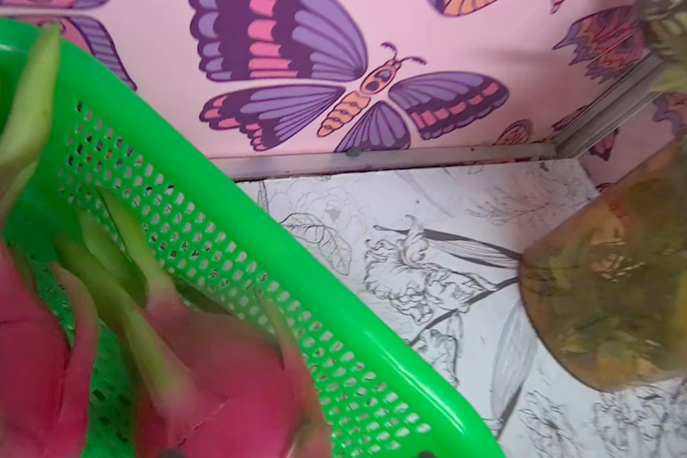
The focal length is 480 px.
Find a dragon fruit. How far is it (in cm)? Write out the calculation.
Position in the image: (231, 407)
Edge pixels: (137, 406), (297, 345)
Size in pixels = sqrt((297 - 137)^2 + (406 - 345)^2) = 171 px
Real size: about 7.1 cm
Depth = focal length * real size / size in pixels = 480 * 7.1 / 171 = 19.9 cm
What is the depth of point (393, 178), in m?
0.46
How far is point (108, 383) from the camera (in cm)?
26.2
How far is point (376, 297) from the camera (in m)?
0.38
